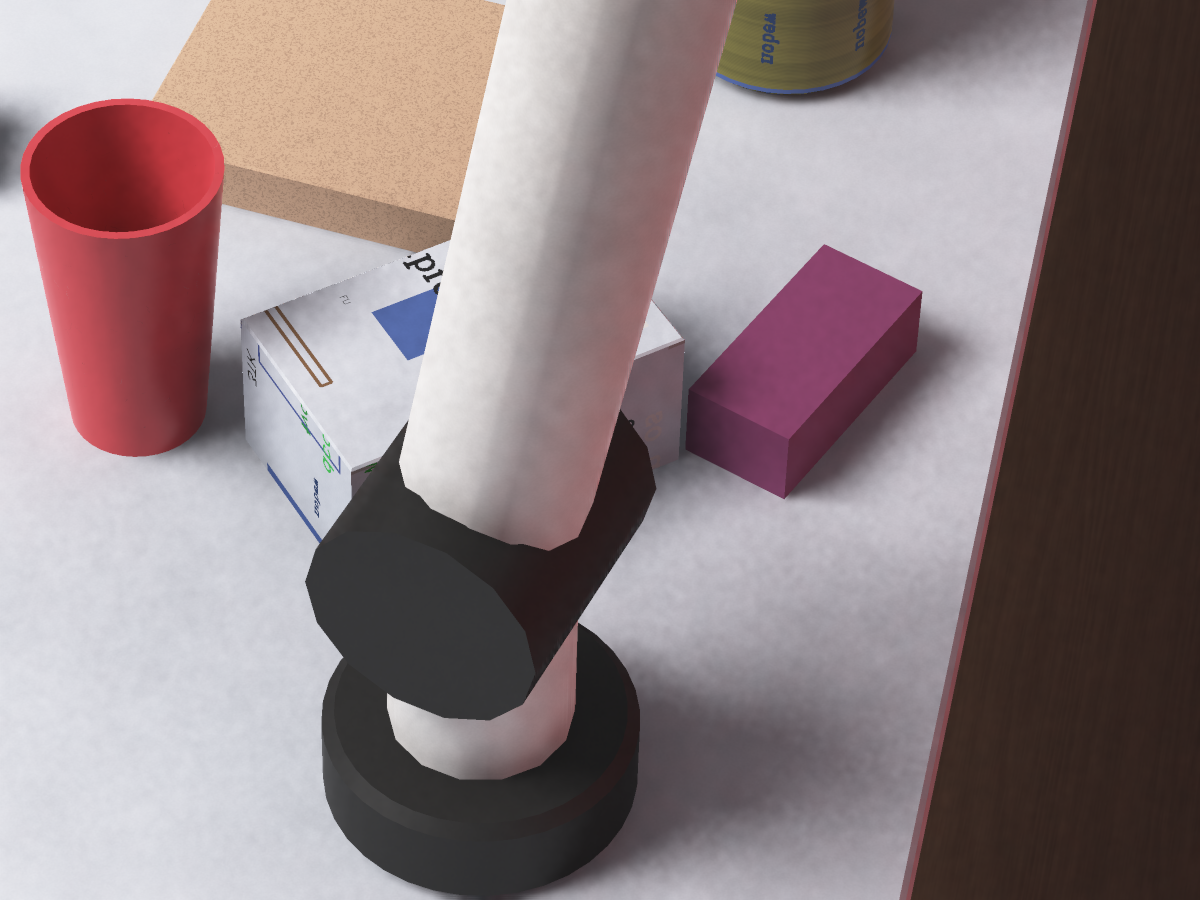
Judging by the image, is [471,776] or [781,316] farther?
[781,316]

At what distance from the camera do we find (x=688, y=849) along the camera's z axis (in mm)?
1485

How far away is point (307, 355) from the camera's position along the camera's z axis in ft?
5.073

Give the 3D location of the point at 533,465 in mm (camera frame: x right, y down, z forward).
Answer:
(-19, 4, 1345)

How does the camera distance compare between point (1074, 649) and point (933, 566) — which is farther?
point (1074, 649)

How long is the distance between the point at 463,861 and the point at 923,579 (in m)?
0.205

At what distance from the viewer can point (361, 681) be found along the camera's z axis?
4.866 ft

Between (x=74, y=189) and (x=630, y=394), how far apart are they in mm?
196

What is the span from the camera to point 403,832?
1.451 m

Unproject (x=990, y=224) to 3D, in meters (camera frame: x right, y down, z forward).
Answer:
(0.139, -0.080, 1.682)

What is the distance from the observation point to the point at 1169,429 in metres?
2.596

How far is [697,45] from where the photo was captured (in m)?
1.220

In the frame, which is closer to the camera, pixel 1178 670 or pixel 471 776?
pixel 471 776

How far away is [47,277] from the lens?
154.2cm

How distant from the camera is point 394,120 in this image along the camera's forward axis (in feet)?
5.508

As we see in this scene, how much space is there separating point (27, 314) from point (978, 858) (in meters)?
0.881

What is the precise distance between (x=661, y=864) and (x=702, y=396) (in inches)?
7.03

